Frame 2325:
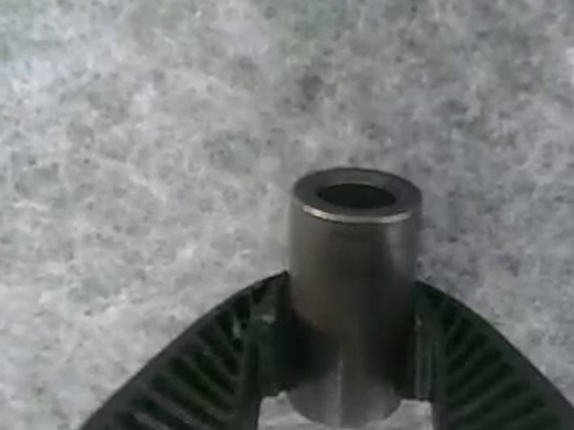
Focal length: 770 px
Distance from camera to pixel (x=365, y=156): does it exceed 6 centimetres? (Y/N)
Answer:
Y.
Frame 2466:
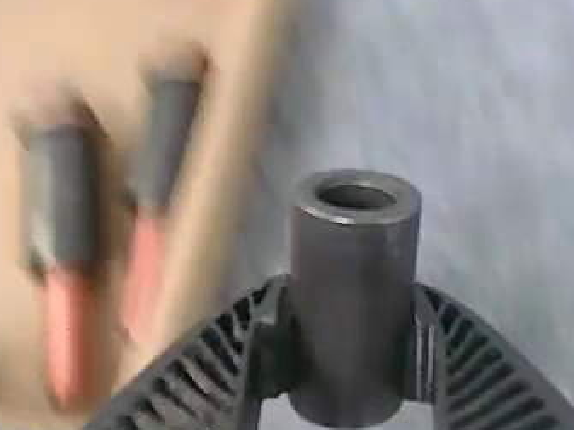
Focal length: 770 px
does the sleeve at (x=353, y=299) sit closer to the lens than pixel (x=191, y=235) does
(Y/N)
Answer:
Y.
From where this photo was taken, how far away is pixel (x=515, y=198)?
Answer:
20.9 centimetres.
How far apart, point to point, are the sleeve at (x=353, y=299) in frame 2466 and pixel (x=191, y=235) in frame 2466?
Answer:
6.6 centimetres.
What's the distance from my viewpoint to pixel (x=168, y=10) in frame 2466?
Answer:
23.9 centimetres.
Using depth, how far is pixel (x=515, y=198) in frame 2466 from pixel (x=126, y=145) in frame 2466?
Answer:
10.9 centimetres.
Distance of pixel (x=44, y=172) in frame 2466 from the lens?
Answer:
20.4 centimetres.
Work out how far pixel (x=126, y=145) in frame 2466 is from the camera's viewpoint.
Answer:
22.1 centimetres.
